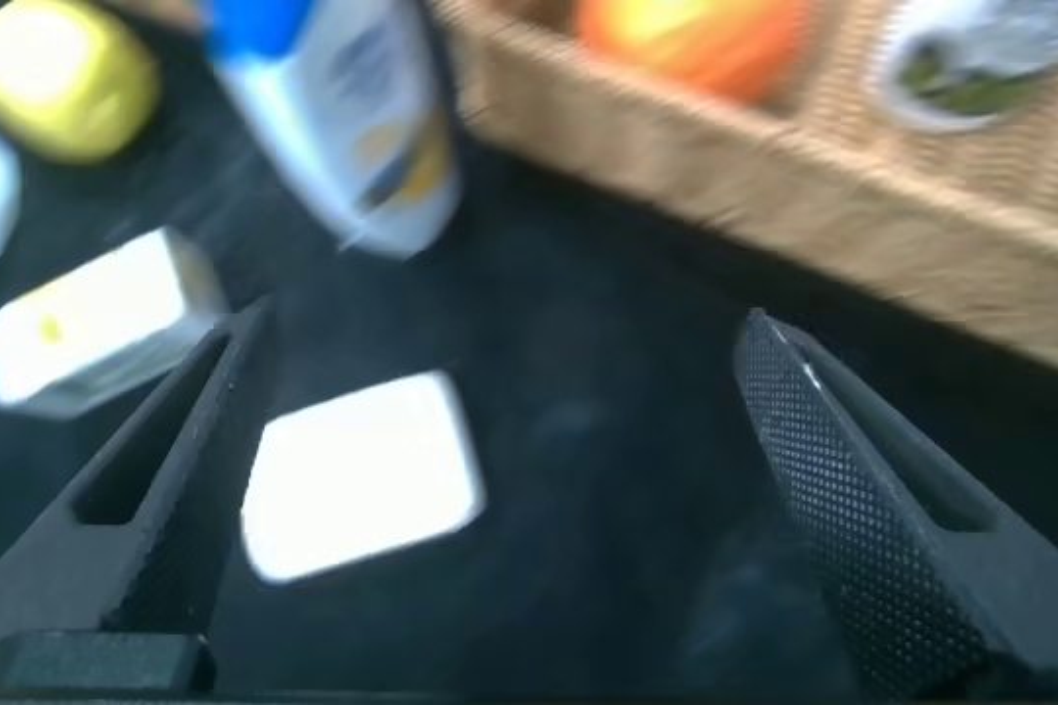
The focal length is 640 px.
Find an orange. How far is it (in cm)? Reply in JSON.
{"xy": [720, 46], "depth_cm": 20.6}
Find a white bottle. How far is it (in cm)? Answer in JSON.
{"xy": [318, 59], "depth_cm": 16.2}
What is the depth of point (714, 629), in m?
0.221
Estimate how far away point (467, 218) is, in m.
0.277
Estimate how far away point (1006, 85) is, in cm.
21.4
